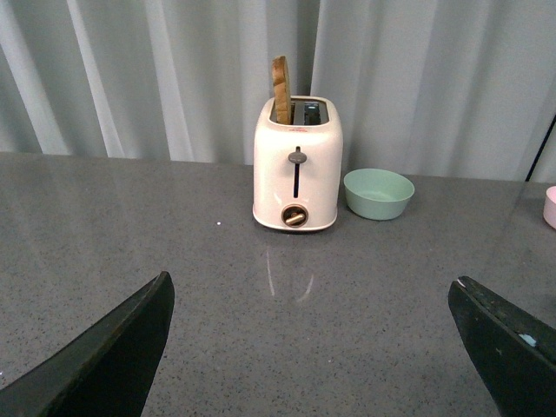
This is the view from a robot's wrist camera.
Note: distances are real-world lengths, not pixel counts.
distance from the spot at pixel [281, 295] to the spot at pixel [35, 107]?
68.5 centimetres.
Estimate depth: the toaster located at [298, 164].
46.6 centimetres.
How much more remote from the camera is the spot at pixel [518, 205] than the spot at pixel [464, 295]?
55.1 centimetres.
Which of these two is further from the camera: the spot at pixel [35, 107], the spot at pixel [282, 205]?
The spot at pixel [35, 107].
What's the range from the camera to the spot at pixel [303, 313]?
41.1 centimetres.
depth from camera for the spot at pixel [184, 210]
60.8 centimetres.
